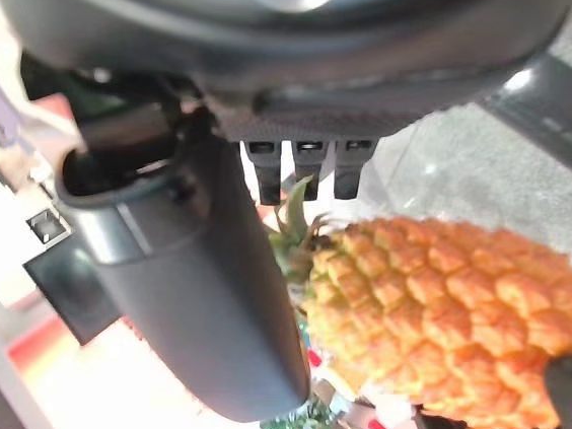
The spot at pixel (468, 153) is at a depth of 69 cm.
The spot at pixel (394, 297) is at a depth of 15 cm.
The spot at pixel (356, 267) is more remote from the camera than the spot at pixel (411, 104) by 11 cm.
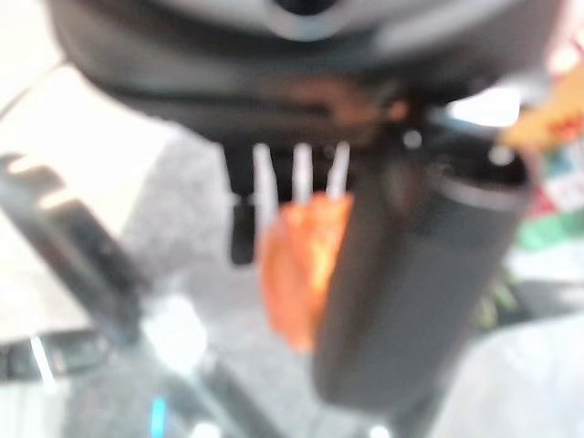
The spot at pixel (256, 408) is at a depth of 17 cm.
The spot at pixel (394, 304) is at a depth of 6 cm.
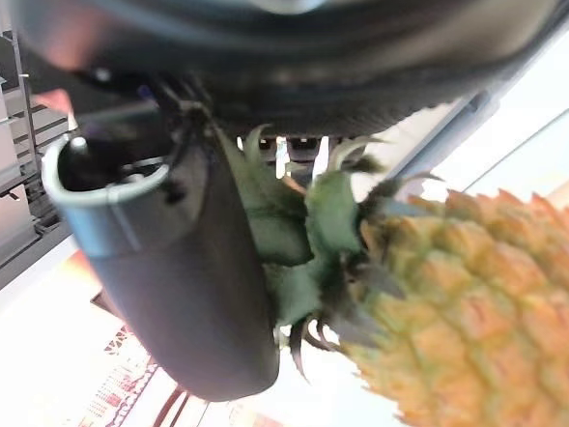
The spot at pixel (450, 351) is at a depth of 10 cm.
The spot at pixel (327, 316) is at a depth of 10 cm.
